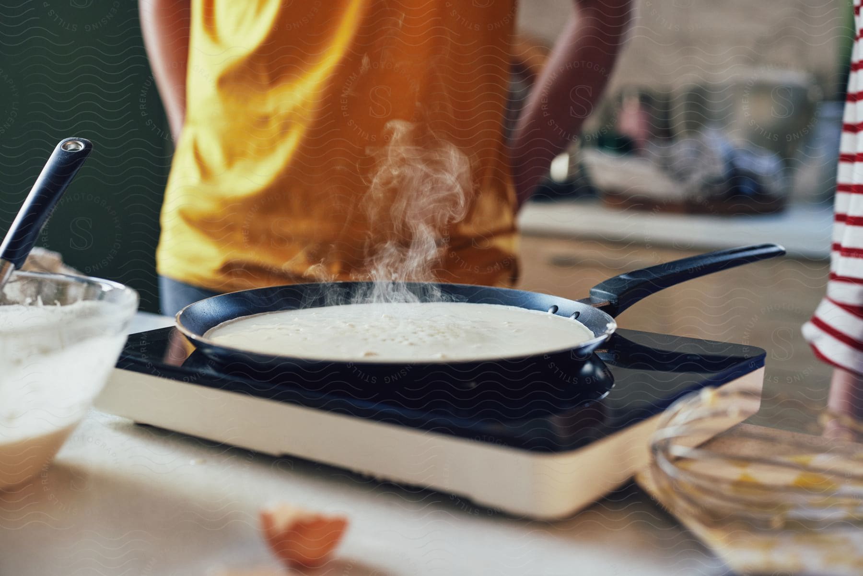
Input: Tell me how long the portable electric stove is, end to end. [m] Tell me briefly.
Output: About 0.356 meters, I think.
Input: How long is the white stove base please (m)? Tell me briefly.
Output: around 0.356 meters
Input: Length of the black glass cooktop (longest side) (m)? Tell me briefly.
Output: Probably 0.358 meters.
